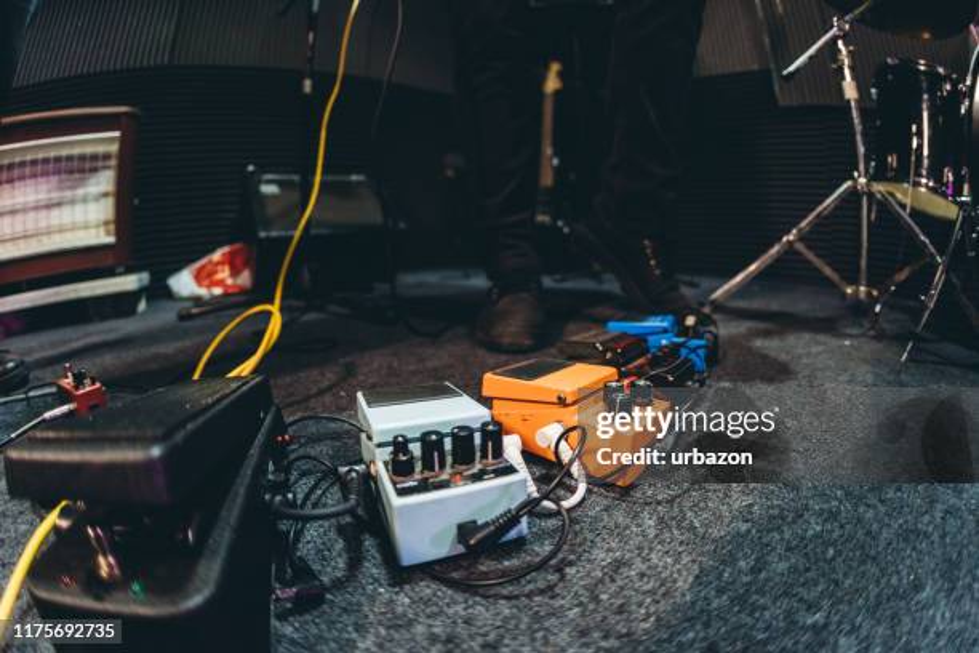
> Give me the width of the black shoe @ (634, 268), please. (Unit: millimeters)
Close to 98 millimeters.
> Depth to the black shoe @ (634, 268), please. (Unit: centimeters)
Estimated at 126.7 centimeters.
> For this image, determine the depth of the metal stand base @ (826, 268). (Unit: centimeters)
The metal stand base @ (826, 268) sits about 140.6 centimeters away.
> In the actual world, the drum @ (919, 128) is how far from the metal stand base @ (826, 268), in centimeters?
Straight line: 33.0 centimeters.
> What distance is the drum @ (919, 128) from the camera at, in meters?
Somewhere near 1.155 meters.
